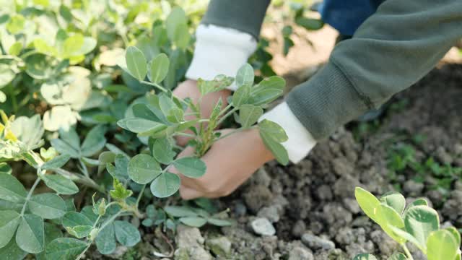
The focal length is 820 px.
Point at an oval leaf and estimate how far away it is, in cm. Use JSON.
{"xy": [48, 206], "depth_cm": 91.3}
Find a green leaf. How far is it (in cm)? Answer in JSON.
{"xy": [141, 125], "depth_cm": 88.8}
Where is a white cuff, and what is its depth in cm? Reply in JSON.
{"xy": [219, 52], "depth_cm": 109.0}
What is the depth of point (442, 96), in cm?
133.3
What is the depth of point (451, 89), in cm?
135.0
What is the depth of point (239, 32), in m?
1.104
